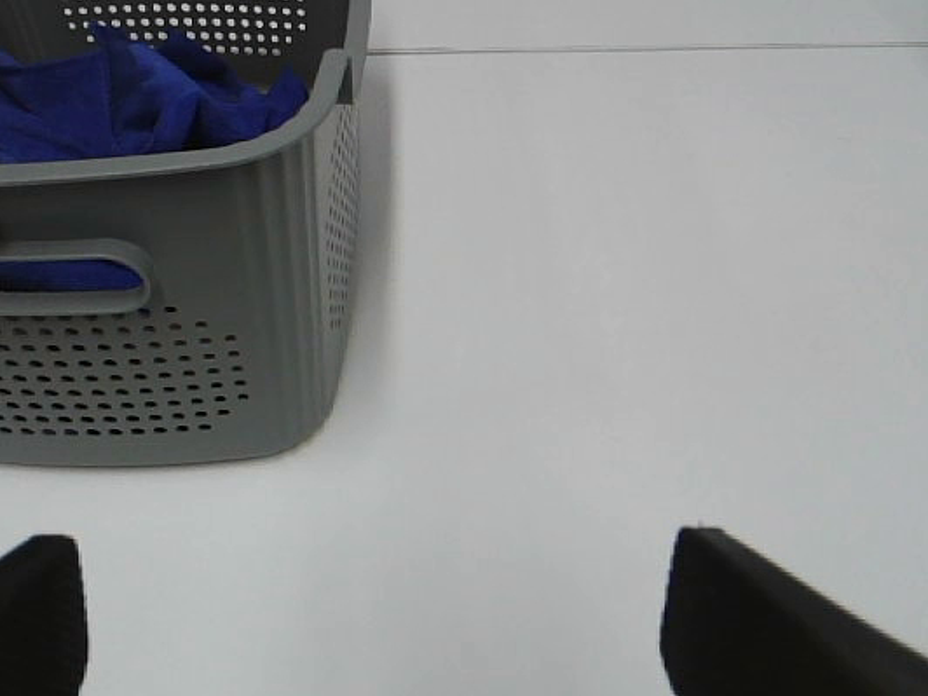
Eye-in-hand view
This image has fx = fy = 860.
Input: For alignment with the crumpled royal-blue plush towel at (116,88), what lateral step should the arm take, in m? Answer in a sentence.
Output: The left-right offset of the crumpled royal-blue plush towel at (116,88) with respect to the end effector is 0.126 m left.
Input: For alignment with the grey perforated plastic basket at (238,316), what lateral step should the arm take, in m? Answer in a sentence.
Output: The left-right offset of the grey perforated plastic basket at (238,316) with respect to the end effector is 0.051 m left.
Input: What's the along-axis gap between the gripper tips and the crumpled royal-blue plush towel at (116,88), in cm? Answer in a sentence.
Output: The forward distance from the fingertips along the tool axis to the crumpled royal-blue plush towel at (116,88) is 36.3 cm.
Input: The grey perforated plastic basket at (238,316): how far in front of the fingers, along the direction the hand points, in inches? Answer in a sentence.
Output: Along the tool axis, the grey perforated plastic basket at (238,316) sits beyond the tool tip by 9.0 in.
